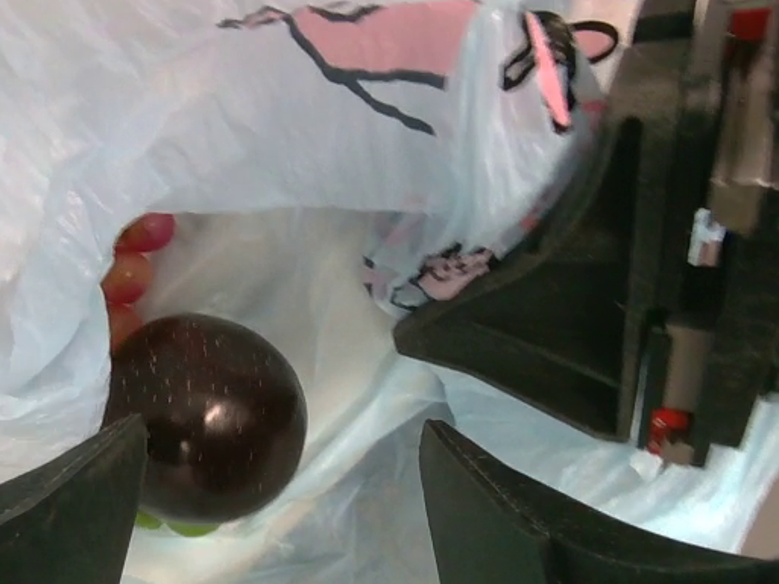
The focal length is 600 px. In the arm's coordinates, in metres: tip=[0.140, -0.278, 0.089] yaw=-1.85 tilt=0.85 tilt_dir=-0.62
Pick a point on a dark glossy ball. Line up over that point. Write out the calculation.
Dark glossy ball: pixel (205, 419)
Spot straight below the gripper: (254, 418)
Gap right in the picture ≈ -0.014 m
Gap up in the picture ≈ 0.001 m
Picture right, in the arm's axes = (cos(yaw), sin(yaw)) = (cos(-1.85), sin(-1.85)) = (-0.276, -0.961)
Picture up, in the arm's axes = (-sin(yaw), cos(yaw)) = (0.961, -0.276)
Move = gap right × picture right + gap up × picture up = -0.014 × (-0.276, -0.961) + 0.001 × (0.961, -0.276) = (0.005, 0.013) m
Goal = tip + move = (0.140, -0.278) + (0.005, 0.013) = (0.145, -0.265) m
Distance to move = √(0.005² + 0.013²) = 0.014 m
Lined up before moving (within 0.02 m)? 0.014 < 0.02, so yes
